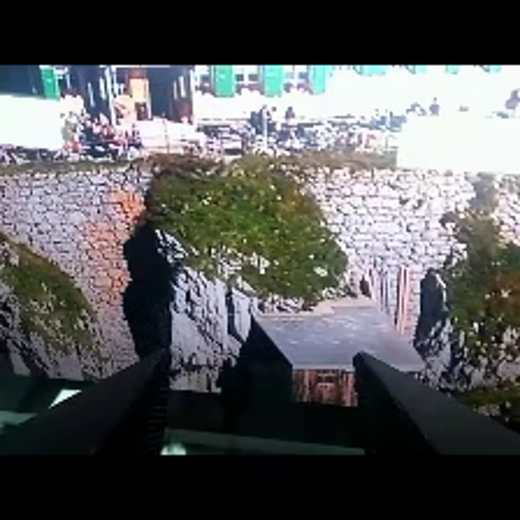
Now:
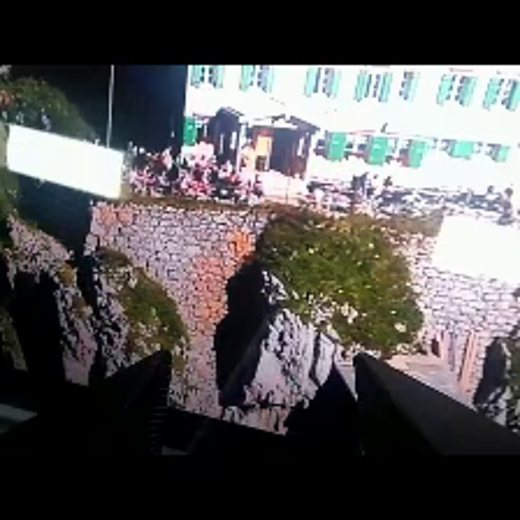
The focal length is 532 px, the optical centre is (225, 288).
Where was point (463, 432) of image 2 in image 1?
on the gripper
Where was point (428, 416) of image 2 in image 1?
on the gripper
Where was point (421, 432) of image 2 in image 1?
on the gripper
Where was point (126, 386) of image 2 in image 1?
on the gripper
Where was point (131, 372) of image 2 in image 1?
on the gripper
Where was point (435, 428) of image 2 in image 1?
on the gripper
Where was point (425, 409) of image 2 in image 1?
on the gripper
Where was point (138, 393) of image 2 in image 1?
on the gripper
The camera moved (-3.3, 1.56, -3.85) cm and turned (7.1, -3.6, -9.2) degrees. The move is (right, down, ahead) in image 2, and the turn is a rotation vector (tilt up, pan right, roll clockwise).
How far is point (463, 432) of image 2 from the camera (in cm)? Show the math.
Match in image 1: it moves with the camera, so can't triangulate
Depth ≈ 11.0 cm
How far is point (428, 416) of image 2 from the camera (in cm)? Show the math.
Match in image 1: it moves with the camera, so can't triangulate
Depth ≈ 12.0 cm
